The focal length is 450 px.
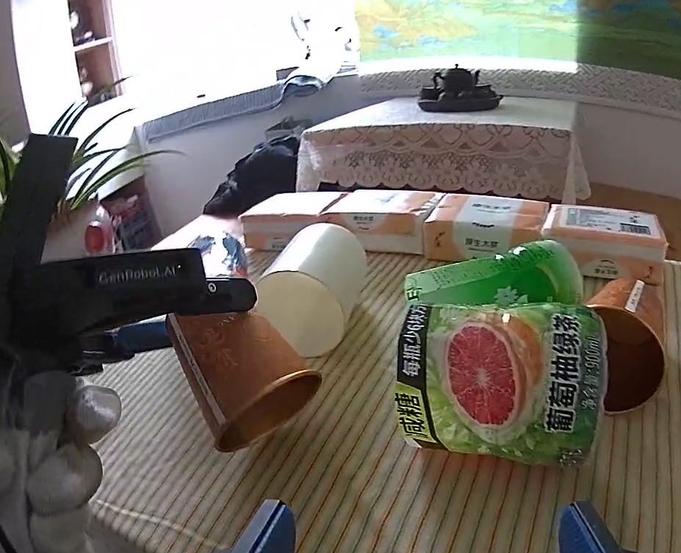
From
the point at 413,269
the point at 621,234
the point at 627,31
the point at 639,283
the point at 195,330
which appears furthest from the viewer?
the point at 627,31

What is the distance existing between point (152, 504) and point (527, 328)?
24.1cm

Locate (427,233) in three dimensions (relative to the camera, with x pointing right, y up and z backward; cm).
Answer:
(8.2, 4.3, -42.7)

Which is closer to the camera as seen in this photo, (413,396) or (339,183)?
(413,396)

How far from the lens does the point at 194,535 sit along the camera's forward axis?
0.21m

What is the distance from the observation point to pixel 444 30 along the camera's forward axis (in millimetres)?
1548

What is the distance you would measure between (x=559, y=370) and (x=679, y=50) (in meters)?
1.70

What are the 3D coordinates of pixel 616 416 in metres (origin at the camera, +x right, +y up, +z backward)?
(0.167, -0.080, -0.227)

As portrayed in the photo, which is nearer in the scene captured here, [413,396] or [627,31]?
[413,396]

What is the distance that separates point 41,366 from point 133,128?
9.532ft

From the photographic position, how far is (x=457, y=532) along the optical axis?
189mm

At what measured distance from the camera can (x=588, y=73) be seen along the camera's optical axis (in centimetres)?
136.6

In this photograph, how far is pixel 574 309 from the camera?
19.4 centimetres

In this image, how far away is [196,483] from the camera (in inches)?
9.82

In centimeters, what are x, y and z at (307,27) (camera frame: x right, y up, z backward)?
(-26.1, 150.0, -240.7)

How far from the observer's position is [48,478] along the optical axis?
12.3 cm

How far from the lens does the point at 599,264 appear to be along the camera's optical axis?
356 mm

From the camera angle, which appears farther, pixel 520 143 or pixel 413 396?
pixel 520 143

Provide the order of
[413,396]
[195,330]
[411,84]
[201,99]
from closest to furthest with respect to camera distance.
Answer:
[413,396]
[195,330]
[411,84]
[201,99]

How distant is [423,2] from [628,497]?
1816mm

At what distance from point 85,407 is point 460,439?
16.8 centimetres

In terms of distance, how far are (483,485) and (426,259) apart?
0.873 ft

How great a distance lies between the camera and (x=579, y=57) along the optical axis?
135.7 cm
